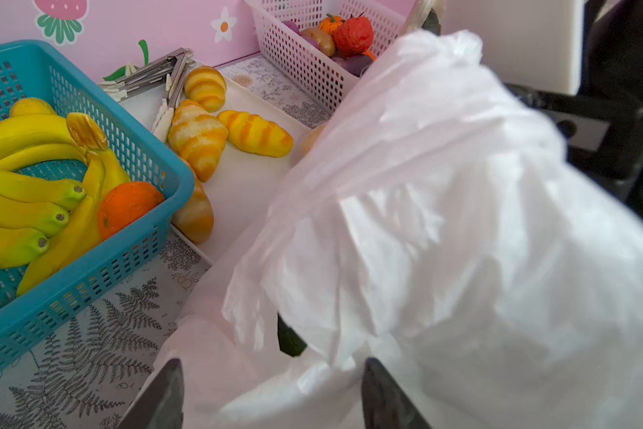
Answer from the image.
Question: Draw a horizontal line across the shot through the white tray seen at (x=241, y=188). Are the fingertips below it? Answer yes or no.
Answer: Yes.

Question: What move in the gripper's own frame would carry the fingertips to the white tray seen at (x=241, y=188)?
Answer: Left 41mm, down 115mm and forward 339mm.

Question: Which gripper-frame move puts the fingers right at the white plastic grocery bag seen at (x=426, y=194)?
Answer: Right 29mm, up 59mm and back 8mm.

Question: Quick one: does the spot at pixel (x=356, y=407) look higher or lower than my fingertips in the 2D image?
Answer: Lower.

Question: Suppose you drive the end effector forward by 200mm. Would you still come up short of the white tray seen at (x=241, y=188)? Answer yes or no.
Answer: Yes.

